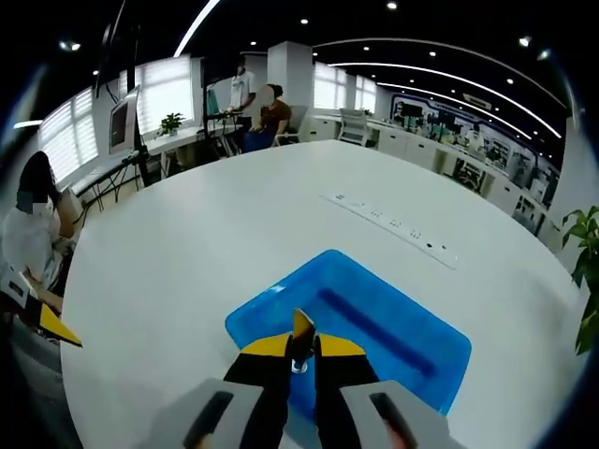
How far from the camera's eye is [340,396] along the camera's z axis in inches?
1.84

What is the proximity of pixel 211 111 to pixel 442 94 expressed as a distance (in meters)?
5.04

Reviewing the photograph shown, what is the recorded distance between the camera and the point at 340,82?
361.9 cm

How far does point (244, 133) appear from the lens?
5.742 ft

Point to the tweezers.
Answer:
(301, 325)

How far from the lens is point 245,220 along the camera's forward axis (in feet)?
1.05

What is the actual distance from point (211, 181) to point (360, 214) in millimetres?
365

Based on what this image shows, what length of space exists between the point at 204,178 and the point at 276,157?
247mm

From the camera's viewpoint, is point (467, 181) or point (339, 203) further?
point (467, 181)

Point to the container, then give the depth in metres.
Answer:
[384, 327], 0.166 metres

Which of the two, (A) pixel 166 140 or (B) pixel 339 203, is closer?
(B) pixel 339 203

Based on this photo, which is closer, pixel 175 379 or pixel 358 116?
pixel 175 379

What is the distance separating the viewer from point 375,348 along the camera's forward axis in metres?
0.15

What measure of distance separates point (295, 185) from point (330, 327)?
0.33 meters

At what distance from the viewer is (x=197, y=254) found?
25.0cm

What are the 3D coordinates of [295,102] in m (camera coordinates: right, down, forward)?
(-0.136, -2.610, 3.216)

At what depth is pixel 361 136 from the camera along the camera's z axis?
213.0 centimetres

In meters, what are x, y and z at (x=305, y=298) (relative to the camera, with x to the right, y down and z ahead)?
(0.003, 0.062, 0.190)

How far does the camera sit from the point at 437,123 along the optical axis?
2753mm
